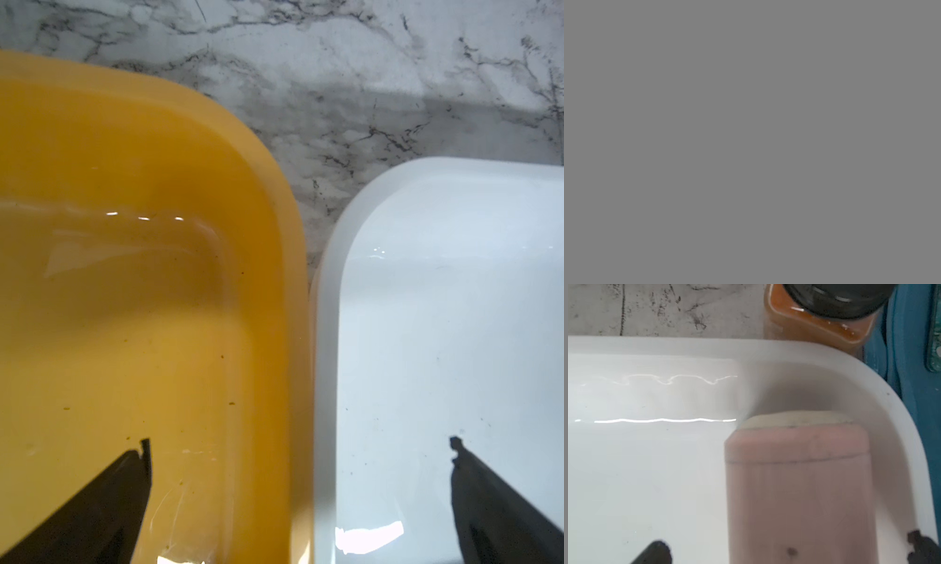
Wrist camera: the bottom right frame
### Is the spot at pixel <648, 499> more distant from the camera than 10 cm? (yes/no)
Yes.

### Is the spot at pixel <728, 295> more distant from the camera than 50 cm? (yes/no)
No.

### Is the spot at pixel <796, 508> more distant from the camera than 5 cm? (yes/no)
Yes.

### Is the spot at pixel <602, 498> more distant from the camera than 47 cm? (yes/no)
No.

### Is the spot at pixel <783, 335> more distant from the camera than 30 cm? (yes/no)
No.

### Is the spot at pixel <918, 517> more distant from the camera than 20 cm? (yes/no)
No.

